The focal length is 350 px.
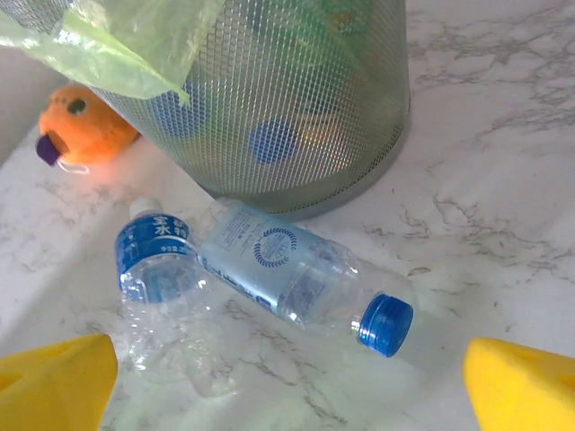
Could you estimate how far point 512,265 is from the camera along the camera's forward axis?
0.218m

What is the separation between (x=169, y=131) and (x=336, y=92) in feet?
0.336

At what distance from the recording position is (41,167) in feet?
1.772

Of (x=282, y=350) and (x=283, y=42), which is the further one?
(x=282, y=350)

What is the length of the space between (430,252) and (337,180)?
8.3cm

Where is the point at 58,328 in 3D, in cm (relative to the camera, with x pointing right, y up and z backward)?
(-22.4, -10.8, -34.3)

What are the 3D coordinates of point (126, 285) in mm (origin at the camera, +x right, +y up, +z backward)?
(-120, -50, -261)

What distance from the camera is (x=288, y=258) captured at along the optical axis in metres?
0.217

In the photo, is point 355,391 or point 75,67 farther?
point 355,391

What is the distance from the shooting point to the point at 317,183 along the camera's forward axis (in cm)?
26.2

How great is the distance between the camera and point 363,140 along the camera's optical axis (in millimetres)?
252

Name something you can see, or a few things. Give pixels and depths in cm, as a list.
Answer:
- orange plush toy (85,135): 40.0 cm

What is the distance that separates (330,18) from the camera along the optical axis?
178 mm

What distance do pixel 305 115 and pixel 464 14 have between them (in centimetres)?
26.1

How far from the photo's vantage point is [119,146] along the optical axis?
0.439 metres

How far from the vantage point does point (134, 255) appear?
0.263m

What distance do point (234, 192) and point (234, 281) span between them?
7.6 centimetres

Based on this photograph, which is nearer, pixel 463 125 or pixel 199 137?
pixel 199 137
